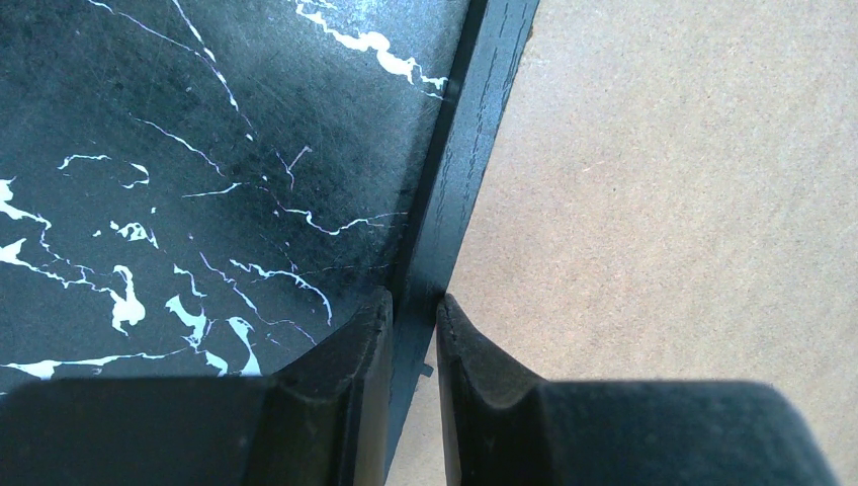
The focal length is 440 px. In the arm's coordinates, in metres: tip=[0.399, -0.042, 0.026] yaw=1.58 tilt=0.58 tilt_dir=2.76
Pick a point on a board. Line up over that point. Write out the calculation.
Board: pixel (658, 203)
Where the gripper would land: (413, 297)
Gap right in the picture ≈ 0.092 m
Gap up in the picture ≈ 0.028 m
Picture right, in the arm's axes = (cos(yaw), sin(yaw)) = (cos(1.58), sin(1.58)) = (-0.009, 1.000)
Picture up, in the arm's axes = (-sin(yaw), cos(yaw)) = (-1.000, -0.009)
Move = gap right * picture right + gap up * picture up = 0.092 * (-0.009, 1.000) + 0.028 * (-1.000, -0.009) = (-0.029, 0.092) m
Target = tip + move = (0.399, -0.042) + (-0.029, 0.092) = (0.370, 0.050) m
Length of the move = sqrt((-0.029)^2 + 0.092^2) = 0.096 m
Lined up before the move (within 0.02 m)? 0.096 >= 0.02, so no
